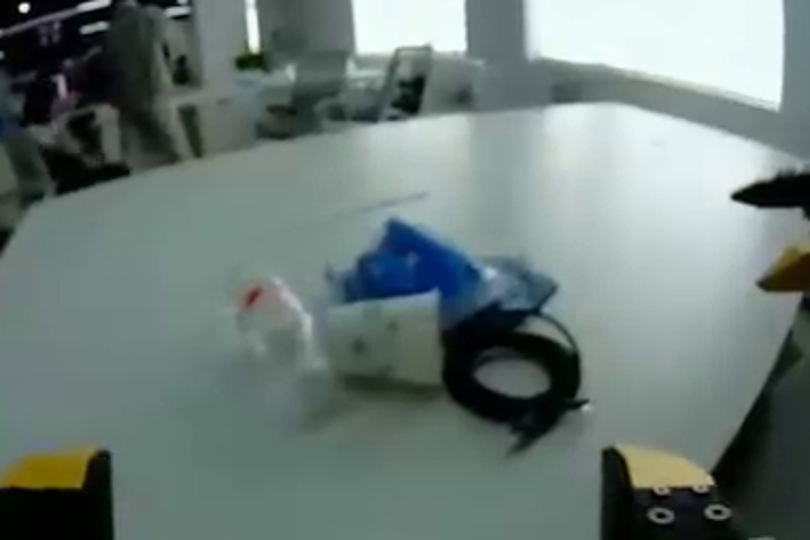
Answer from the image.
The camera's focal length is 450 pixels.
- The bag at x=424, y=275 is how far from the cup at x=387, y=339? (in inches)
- 4.4 in.
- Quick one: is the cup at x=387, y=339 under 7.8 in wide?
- Yes.
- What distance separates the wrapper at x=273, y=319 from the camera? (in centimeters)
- 34.7 cm.
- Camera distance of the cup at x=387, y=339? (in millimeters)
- 316 mm.
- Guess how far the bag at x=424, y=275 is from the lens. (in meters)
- 0.410 m.
